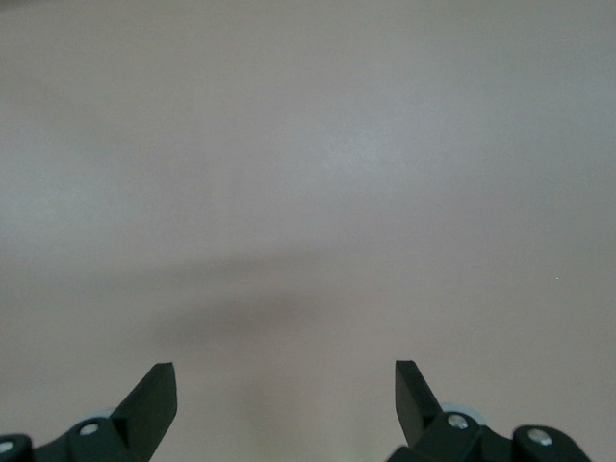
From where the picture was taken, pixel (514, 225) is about 635 millimeters away.
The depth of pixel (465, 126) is 619 millimeters.
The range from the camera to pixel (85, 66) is 625 millimeters.
